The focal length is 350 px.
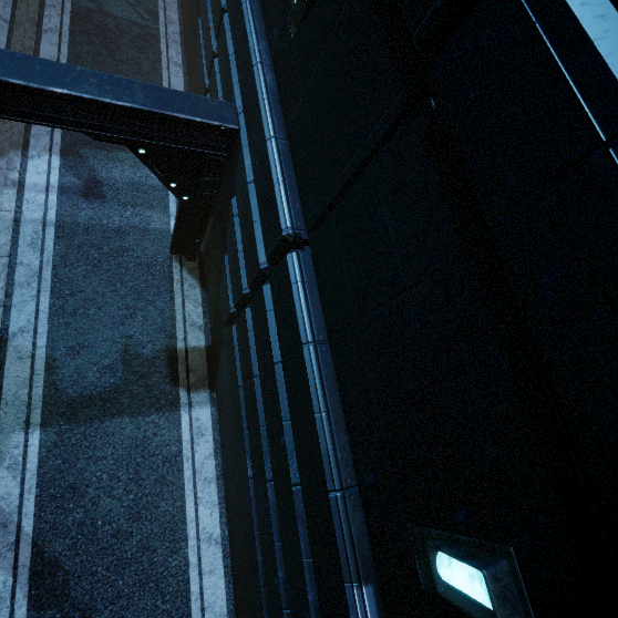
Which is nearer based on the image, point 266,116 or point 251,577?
point 266,116

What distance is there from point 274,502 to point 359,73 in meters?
5.32

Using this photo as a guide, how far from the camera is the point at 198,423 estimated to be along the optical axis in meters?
8.68

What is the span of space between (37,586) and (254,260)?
7.26m

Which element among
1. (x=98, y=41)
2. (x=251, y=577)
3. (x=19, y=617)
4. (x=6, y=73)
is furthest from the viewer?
(x=98, y=41)

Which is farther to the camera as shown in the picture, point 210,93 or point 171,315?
point 171,315

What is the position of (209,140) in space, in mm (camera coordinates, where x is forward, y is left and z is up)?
(6157, 1756, 3000)

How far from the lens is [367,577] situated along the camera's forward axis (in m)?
3.35

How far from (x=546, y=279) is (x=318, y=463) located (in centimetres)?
288

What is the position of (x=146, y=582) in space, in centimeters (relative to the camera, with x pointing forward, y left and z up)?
(724, 329, -551)

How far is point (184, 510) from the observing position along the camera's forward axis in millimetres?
7941

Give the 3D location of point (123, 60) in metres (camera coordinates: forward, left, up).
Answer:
(11.60, 6.27, 8.42)

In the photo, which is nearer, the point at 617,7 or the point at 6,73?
the point at 617,7

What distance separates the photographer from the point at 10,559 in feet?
21.4

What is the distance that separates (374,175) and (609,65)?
1817mm

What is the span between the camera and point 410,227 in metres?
2.76

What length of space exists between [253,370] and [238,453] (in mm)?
1865

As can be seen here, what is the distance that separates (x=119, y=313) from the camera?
8.77m

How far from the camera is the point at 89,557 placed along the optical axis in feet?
22.9

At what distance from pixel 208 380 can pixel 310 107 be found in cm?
703

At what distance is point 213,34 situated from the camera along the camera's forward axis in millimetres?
8006

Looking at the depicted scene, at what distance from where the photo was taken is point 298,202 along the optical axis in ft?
15.2

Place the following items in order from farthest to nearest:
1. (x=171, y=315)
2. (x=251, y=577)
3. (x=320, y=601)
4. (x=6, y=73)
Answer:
(x=171, y=315), (x=251, y=577), (x=6, y=73), (x=320, y=601)
